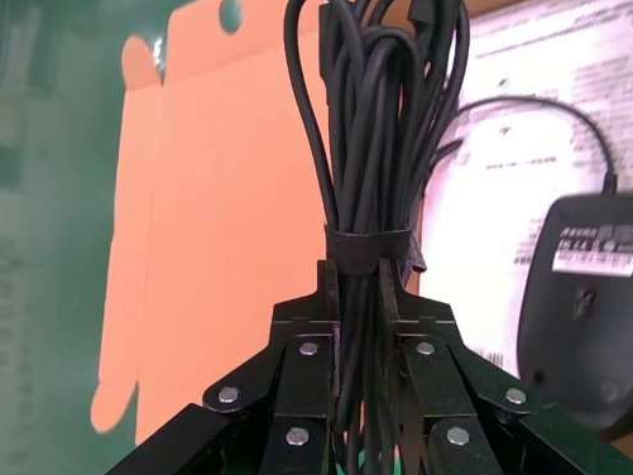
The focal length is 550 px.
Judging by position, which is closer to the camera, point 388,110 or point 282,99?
point 388,110

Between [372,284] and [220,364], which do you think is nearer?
[372,284]

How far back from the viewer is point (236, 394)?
107 millimetres

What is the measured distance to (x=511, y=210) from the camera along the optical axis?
0.841ft

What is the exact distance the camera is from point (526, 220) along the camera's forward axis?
250 millimetres

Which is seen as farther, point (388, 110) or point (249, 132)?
point (249, 132)

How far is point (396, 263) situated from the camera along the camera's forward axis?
6.03 inches

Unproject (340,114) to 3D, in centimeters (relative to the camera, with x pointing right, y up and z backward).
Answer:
(0.6, 3.2, -14.7)

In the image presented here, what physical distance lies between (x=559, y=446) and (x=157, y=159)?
1.283 feet

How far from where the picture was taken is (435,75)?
145 mm

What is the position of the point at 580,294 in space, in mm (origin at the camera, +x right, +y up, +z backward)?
(103, -22, -210)

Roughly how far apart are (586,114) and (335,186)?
145 mm

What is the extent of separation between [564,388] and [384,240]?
110mm

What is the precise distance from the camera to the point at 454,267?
0.898 feet

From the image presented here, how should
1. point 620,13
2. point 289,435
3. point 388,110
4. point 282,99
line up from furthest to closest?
1. point 282,99
2. point 620,13
3. point 388,110
4. point 289,435

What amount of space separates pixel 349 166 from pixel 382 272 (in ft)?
0.098

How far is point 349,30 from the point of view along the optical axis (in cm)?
13.9

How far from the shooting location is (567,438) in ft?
0.307

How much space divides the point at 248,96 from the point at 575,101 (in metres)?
0.208

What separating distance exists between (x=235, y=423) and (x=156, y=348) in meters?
0.332

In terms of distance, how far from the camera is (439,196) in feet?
0.928

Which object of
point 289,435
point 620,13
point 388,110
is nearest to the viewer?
point 289,435

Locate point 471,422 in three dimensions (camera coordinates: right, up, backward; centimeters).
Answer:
(2.8, -3.3, -9.5)
